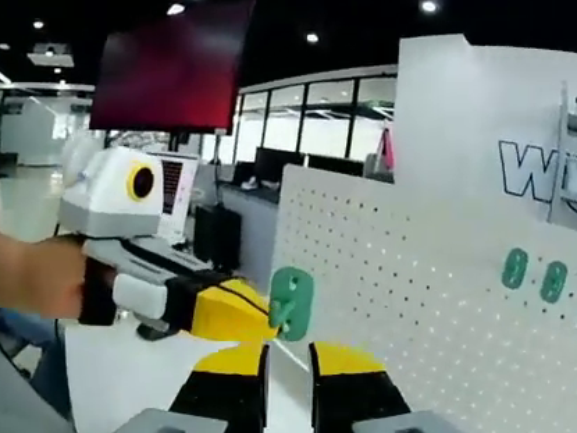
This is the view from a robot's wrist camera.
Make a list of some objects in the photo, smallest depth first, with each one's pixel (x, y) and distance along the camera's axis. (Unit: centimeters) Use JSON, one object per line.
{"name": "large flat screen", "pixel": [177, 73], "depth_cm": 66.7}
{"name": "black computer monitor", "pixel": [244, 171], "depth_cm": 297.9}
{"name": "black computer monitor", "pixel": [270, 164], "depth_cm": 304.4}
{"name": "black computer monitor", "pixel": [326, 163], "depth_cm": 414.4}

